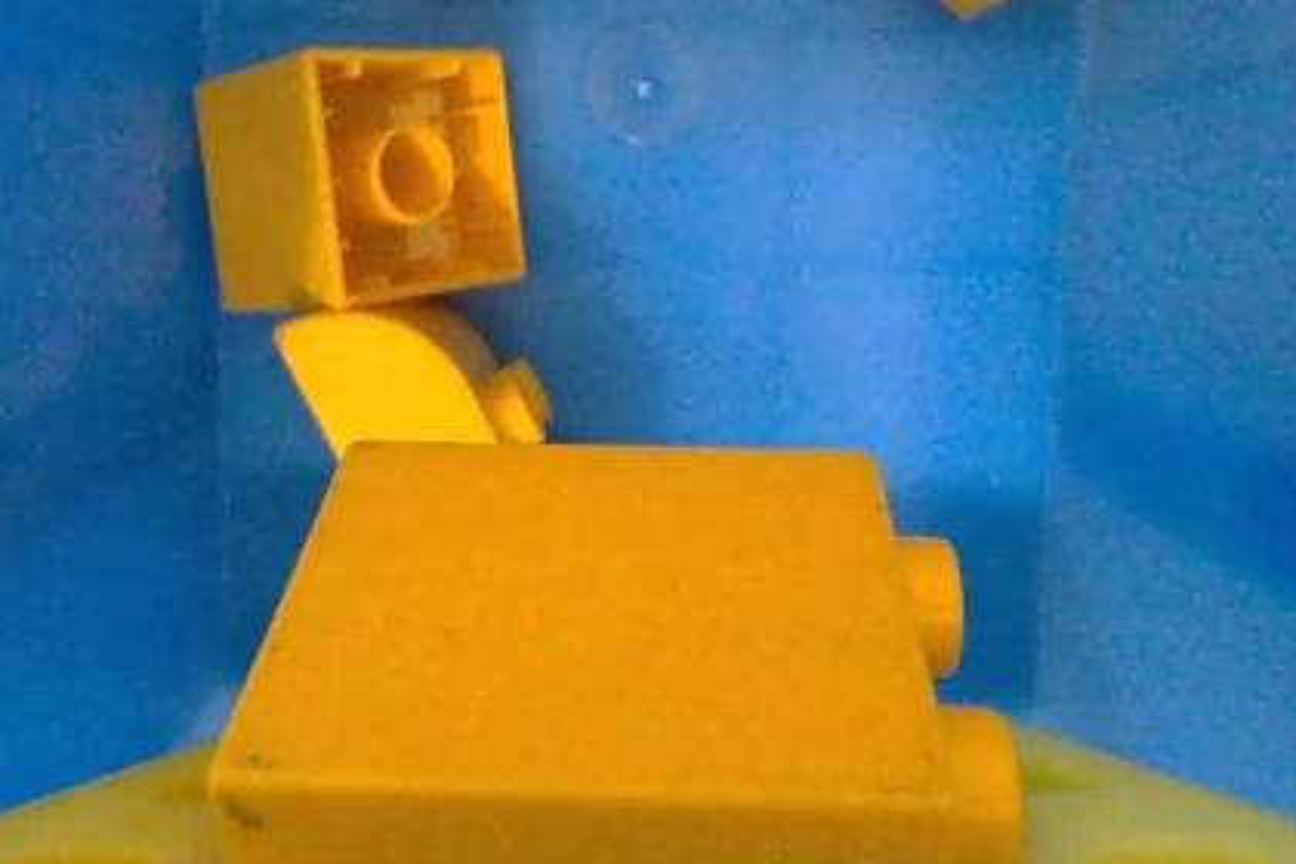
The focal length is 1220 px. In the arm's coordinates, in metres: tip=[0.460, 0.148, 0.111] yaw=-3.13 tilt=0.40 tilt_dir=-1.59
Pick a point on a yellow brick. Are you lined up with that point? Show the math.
Yellow brick: at (587, 723)
Where the gripper would land: (622, 782)
Gap right in the image ~ -0.002 m
Gap up in the image ~ 0.014 m
Image right, in the arm's axes = (cos(yaw), sin(yaw)) = (cos(-3.13), sin(-3.13)) = (-1.000, -0.012)
Image up, in the arm's axes = (-sin(yaw), cos(yaw)) = (0.012, -1.000)
Move = gap right * image right + gap up * image up = -0.002 * (-1.000, -0.012) + 0.014 * (0.012, -1.000) = (0.002, -0.014) m
Target = tip + move = (0.460, 0.148) + (0.002, -0.014) = (0.462, 0.134) m
Distance to move = sqrt(0.002**2 + (-0.014)**2) = 0.014 m
Lined up (within 0.02 m)? 0.014 < 0.02, so yes
